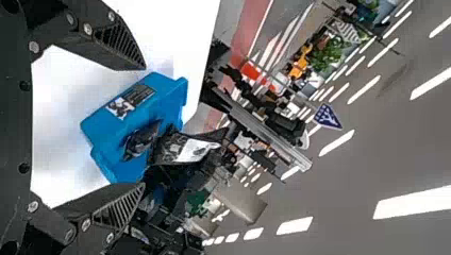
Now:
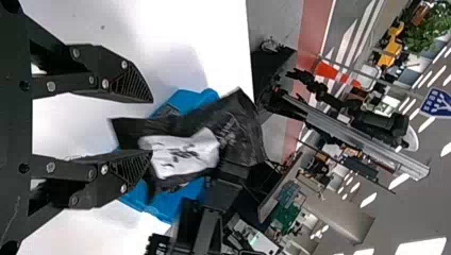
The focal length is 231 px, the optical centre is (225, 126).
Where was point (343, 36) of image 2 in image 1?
[268, 44]
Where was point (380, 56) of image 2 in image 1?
[292, 68]
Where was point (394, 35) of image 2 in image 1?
[304, 53]
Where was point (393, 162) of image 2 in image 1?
[290, 156]
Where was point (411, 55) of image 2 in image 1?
[313, 73]
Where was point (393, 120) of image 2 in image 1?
[295, 123]
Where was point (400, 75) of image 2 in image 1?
[303, 88]
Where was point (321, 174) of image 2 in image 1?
[230, 164]
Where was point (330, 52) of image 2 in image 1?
[255, 56]
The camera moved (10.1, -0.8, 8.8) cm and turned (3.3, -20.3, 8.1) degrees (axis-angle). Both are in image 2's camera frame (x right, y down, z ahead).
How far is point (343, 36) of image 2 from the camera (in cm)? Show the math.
Match in image 1: (268, 44)
Lens distortion: small
Corrected for the turn = (268, 44) rotated by (-3.3, 20.3, -8.1) degrees = (347, 37)
Disparity in x = 347 − 343 = 4 px, too small to triangulate
Depth ≈ 422.1 cm
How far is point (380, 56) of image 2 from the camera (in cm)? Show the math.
Match in image 1: (292, 68)
Lens distortion: small
Corrected for the turn = (292, 68) rotated by (-3.3, 20.3, -8.1) degrees = (383, 56)
Disparity in x = 383 − 380 = 3 px, too small to triangulate
Depth ≈ 784.9 cm
